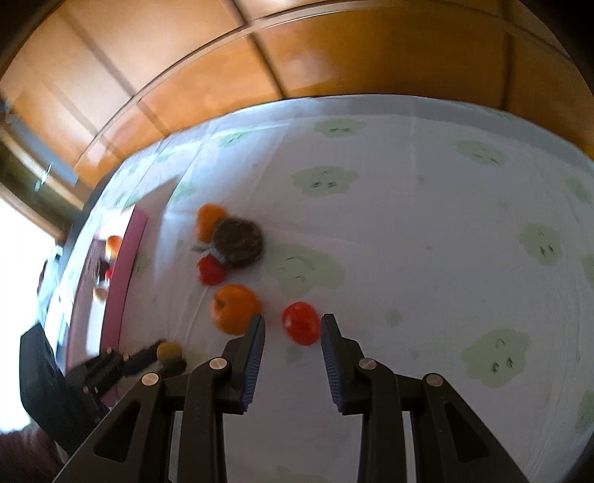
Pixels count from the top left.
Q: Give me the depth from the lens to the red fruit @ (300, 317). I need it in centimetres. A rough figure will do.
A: 15 centimetres.
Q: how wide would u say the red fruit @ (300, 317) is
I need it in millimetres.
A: 25 millimetres.
